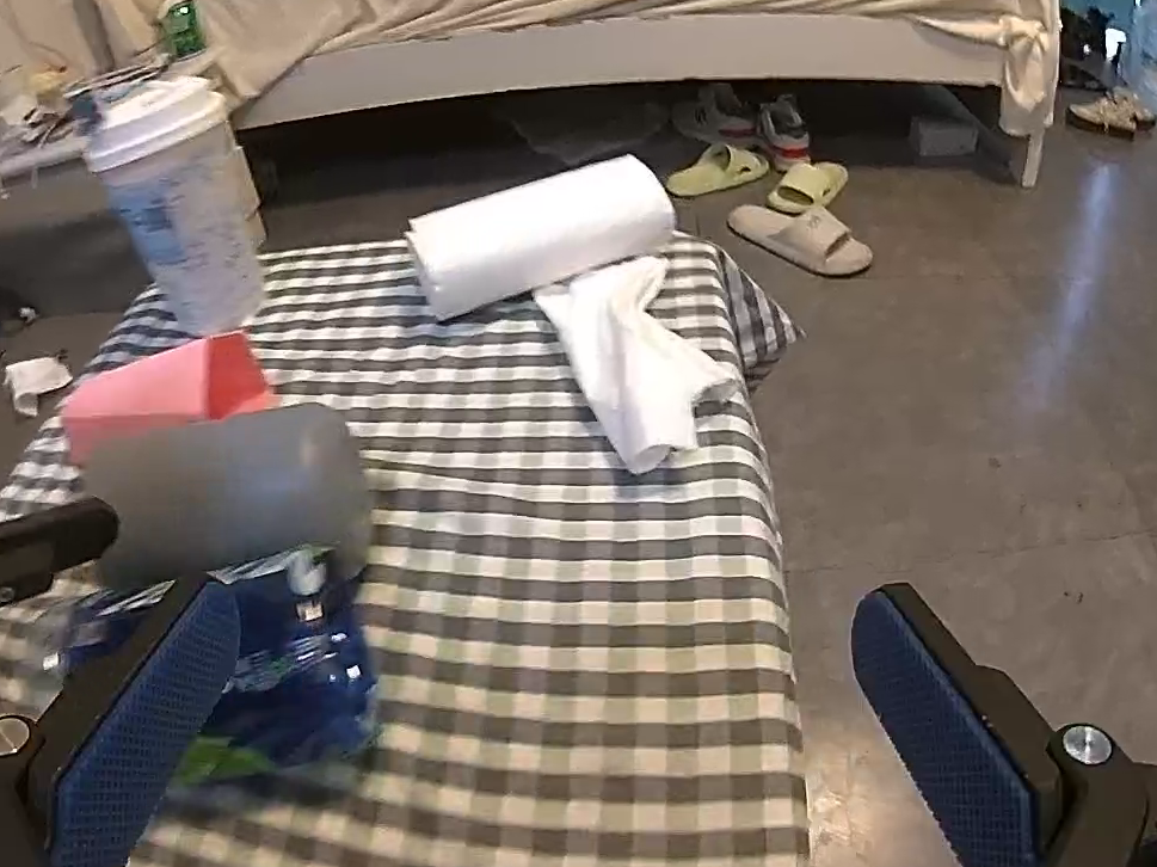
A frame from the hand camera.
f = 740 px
Input: Using a heat-style depth colormap where near is light and far is dark, would the white paper roll or the blue packet @ 301,695 be the lighter patch? Select the blue packet @ 301,695 or the white paper roll.
1: the blue packet 2: the white paper roll
Output: 1
Input: If I'm facing the camera, should I look to my right or left of the blue packet @ 301,695 to find the white paper roll?
1: right 2: left
Output: 2
Input: If my eyes are on the white paper roll and I'm where the camera is, should I glance left or right to spot the blue packet @ 301,695?
1: left 2: right
Output: 1
Input: Moving your eyes downward from the top of the picture, which do you hit first: the white paper roll or the blue packet @ 301,695?
1: the white paper roll 2: the blue packet
Output: 1
Input: If the arm drove the camera straight at either of the white paper roll or the blue packet @ 301,695 at the same speed, which would leave more time to stop before impact?
1: the white paper roll 2: the blue packet
Output: 1
